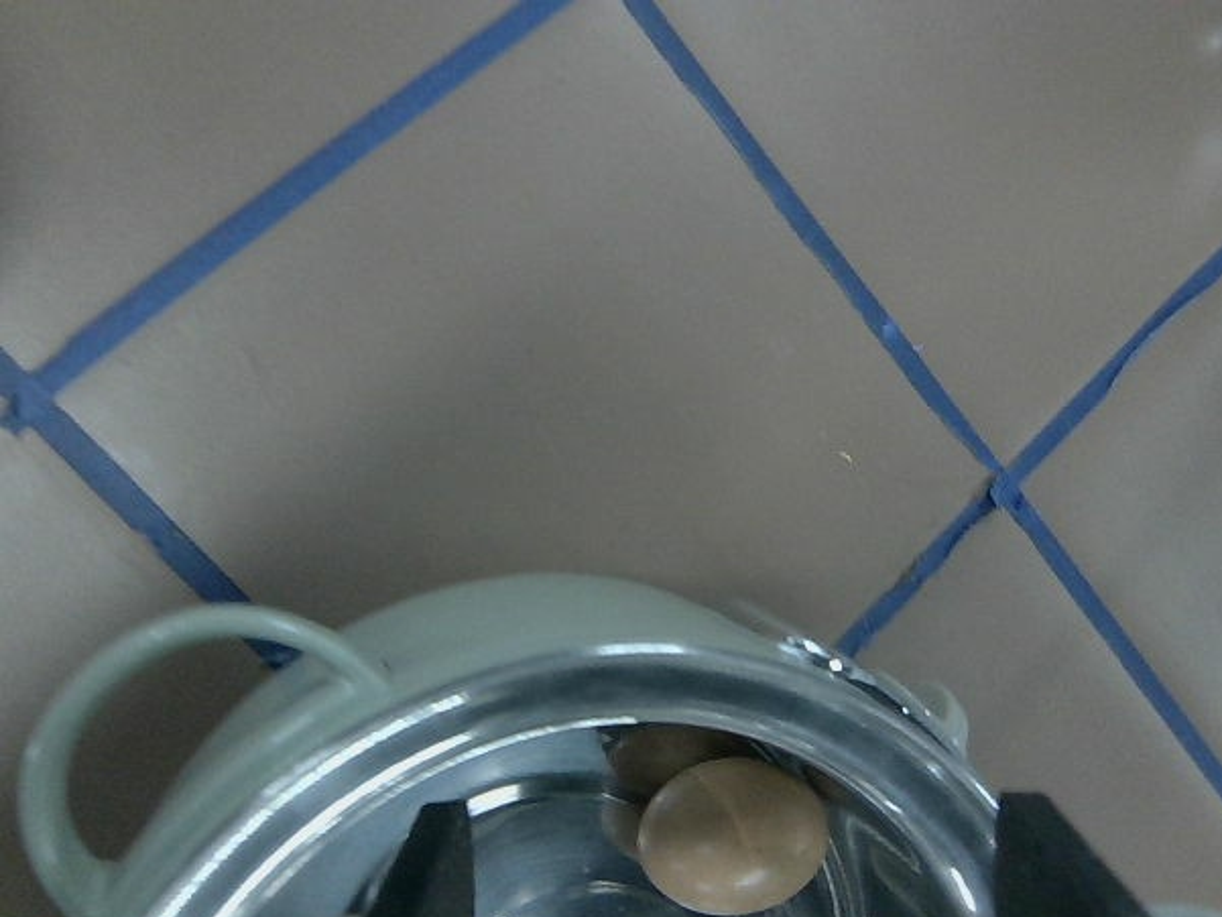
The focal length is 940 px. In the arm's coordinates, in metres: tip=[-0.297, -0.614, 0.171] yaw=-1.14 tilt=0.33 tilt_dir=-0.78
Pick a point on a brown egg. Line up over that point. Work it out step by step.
Brown egg: pixel (735, 828)
Where the gripper would land: (542, 663)
Gap right in the image ≈ 0.041 m
Gap up in the image ≈ -0.038 m
Image right, in the arm's axes = (cos(yaw), sin(yaw)) = (cos(-1.14), sin(-1.14)) = (0.418, -0.909)
Image up, in the arm's axes = (-sin(yaw), cos(yaw)) = (0.909, 0.418)
Move = gap right × image right + gap up × image up = 0.041 × (0.418, -0.909) + (-0.038) × (0.909, 0.418) = (-0.017, -0.053) m
Target = tip + move = (-0.297, -0.614) + (-0.017, -0.053) = (-0.314, -0.667) m
Distance to move = √((-0.017)² + (-0.053)²) = 0.056 m
Lined up to begin with (within 0.02 m)? 0.056 ≥ 0.02, so no
